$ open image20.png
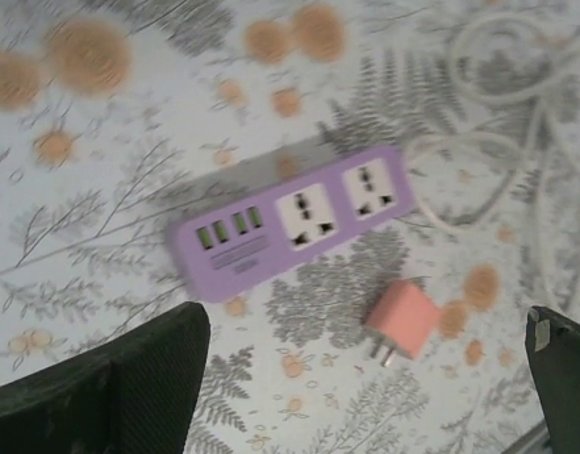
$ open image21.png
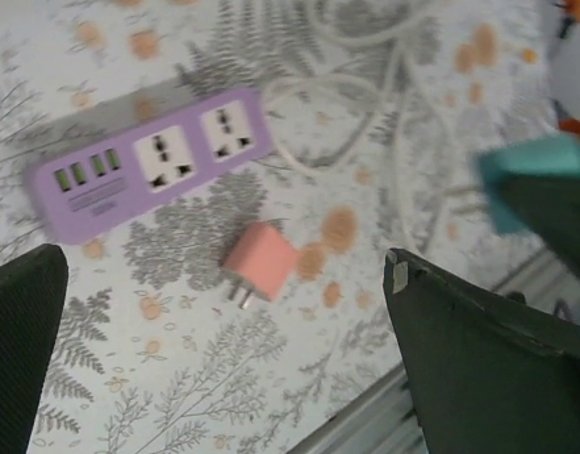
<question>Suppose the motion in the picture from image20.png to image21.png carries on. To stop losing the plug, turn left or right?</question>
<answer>left</answer>
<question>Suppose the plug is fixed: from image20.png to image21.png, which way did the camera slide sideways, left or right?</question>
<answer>right</answer>
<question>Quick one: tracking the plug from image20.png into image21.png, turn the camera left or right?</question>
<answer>left</answer>
